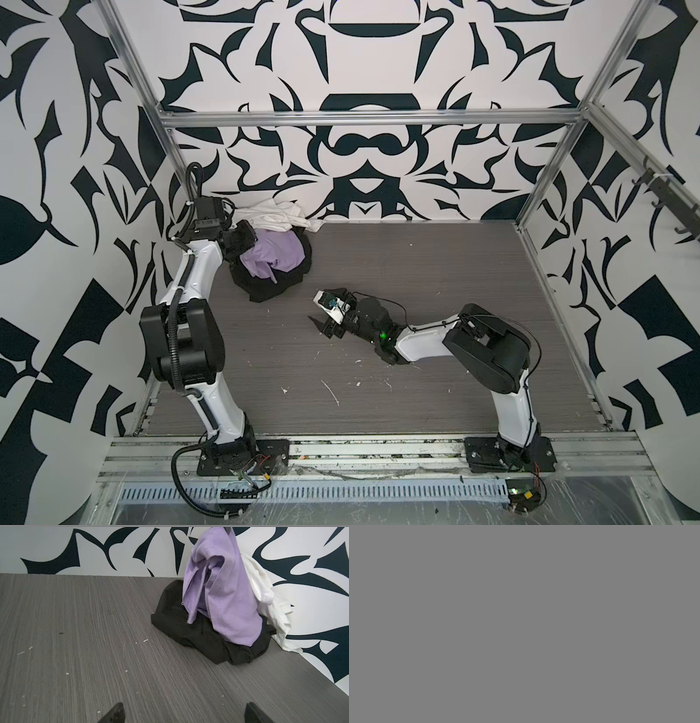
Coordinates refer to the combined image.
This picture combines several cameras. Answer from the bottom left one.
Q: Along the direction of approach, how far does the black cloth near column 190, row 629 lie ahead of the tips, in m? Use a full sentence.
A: The axial distance from the jaws to the black cloth near column 190, row 629 is 0.188 m.
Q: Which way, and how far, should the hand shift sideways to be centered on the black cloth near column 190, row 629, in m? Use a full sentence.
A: The left/right displacement of the black cloth near column 190, row 629 relative to the tool tip is 0.009 m right.
